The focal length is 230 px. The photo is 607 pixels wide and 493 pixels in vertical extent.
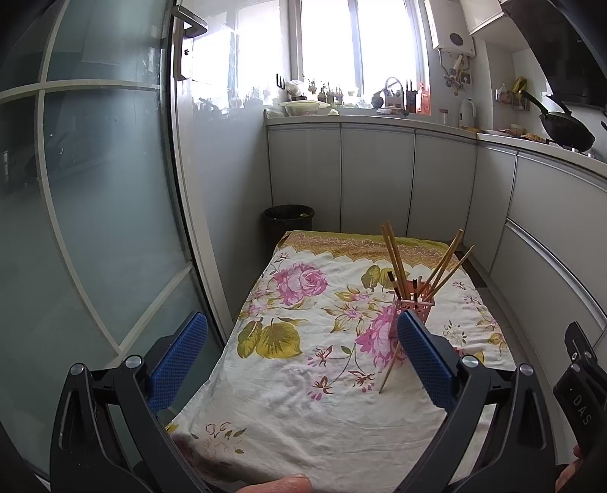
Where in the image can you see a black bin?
(289, 220)

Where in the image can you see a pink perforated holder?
(415, 309)

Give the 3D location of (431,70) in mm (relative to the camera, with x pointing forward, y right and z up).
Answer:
(1186, 973, 1349)

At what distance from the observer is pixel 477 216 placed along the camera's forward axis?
1052 mm

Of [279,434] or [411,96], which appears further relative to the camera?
[411,96]

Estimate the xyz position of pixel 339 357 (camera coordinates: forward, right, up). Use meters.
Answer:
(0.394, 0.066, -0.201)

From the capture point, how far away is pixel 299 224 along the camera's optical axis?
1070mm

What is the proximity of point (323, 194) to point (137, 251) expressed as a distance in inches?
42.66

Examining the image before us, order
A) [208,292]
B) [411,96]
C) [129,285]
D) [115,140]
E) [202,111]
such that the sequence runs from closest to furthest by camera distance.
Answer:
1. [115,140]
2. [129,285]
3. [208,292]
4. [202,111]
5. [411,96]

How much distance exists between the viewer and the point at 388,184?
118.2cm

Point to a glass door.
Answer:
(95, 227)

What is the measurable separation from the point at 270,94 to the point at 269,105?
0.274 ft

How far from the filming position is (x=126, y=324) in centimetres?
26.6

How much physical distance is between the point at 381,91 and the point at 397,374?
5.930 ft

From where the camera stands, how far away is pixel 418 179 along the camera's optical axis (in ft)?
3.730

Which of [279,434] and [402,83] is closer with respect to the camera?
[279,434]

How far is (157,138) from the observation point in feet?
1.049

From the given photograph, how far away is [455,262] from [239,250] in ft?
2.675

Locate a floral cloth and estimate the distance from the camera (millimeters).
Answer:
[303,379], 354 millimeters

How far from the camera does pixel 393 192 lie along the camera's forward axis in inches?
47.18

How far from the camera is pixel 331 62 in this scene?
1428mm
